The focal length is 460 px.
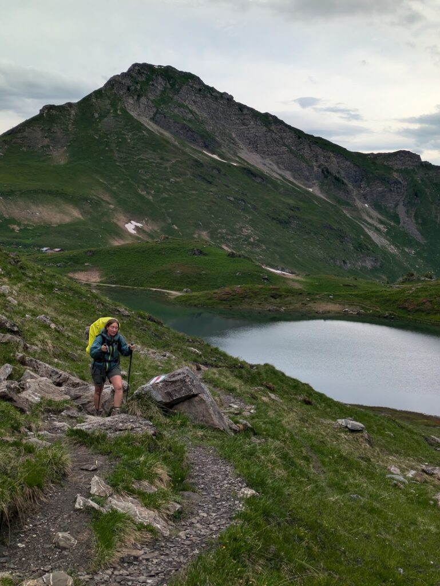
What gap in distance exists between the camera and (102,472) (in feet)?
36.0

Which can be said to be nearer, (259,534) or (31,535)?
(31,535)

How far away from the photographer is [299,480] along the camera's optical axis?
52.5ft

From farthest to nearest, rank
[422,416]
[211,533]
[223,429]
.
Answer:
[422,416]
[223,429]
[211,533]

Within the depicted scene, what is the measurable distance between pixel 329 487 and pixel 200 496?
8.11 metres

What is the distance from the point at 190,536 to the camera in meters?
9.61

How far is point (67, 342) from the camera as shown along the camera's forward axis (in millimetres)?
26625

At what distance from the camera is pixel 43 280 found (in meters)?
38.9

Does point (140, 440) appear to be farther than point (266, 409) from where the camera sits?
No

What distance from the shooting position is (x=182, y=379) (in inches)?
679

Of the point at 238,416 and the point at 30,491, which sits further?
the point at 238,416

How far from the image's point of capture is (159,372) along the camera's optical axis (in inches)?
1081

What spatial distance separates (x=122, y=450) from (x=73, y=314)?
2472cm

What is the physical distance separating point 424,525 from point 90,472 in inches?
513

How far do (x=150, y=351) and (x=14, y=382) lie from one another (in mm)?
18864

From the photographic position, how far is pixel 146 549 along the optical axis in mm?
8891

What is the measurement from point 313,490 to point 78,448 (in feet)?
27.2

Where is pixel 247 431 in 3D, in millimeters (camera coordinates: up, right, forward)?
(-5958, 1184, 19641)

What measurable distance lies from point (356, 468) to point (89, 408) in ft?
47.1

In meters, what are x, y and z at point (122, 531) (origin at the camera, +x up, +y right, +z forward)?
(-4.67, -1.92, 8.92)

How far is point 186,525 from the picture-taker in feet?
32.9

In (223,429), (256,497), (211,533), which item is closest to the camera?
(211,533)

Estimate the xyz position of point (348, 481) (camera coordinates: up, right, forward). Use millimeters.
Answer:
(-8058, 5478, 19469)
